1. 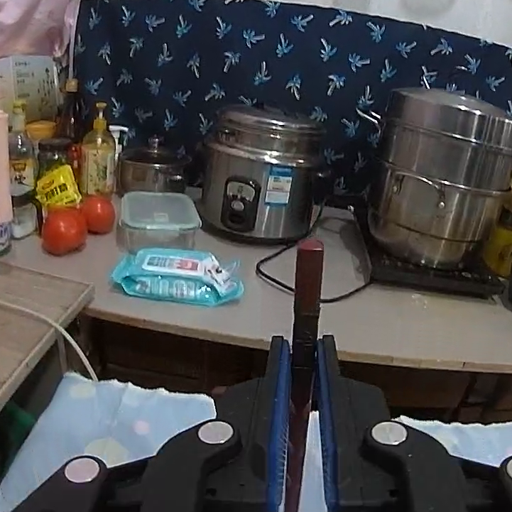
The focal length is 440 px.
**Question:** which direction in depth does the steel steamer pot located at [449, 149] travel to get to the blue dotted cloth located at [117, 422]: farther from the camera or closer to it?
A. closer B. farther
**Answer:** A

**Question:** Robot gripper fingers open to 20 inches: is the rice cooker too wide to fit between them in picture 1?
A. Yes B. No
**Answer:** B

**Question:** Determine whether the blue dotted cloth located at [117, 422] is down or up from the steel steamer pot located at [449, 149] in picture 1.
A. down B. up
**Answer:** A

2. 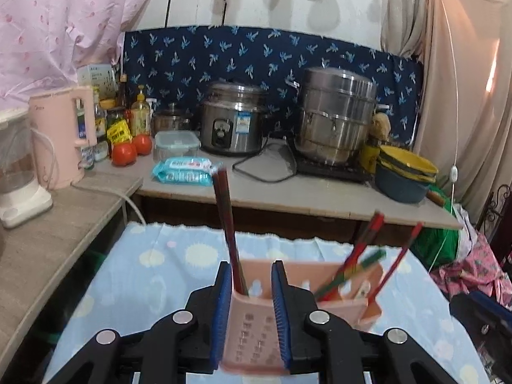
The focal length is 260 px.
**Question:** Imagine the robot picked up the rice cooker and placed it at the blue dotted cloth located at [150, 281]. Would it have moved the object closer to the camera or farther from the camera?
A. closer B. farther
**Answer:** A

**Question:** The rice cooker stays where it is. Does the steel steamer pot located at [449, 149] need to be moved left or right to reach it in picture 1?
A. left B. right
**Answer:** A

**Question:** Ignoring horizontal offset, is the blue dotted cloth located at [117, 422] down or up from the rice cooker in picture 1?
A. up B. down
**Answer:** B

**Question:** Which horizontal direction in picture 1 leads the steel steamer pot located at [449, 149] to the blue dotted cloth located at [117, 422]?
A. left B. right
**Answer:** A

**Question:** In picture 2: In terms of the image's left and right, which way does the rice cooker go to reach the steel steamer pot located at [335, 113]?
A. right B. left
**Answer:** A

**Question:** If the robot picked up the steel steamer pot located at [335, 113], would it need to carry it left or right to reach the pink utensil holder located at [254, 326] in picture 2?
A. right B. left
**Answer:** B

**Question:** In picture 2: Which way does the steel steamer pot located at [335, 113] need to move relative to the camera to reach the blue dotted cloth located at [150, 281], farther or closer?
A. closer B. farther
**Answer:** A

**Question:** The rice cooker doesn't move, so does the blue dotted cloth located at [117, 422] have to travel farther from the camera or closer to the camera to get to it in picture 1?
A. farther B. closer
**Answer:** A

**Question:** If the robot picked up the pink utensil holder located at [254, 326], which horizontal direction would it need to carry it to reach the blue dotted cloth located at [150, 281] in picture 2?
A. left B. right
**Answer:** A

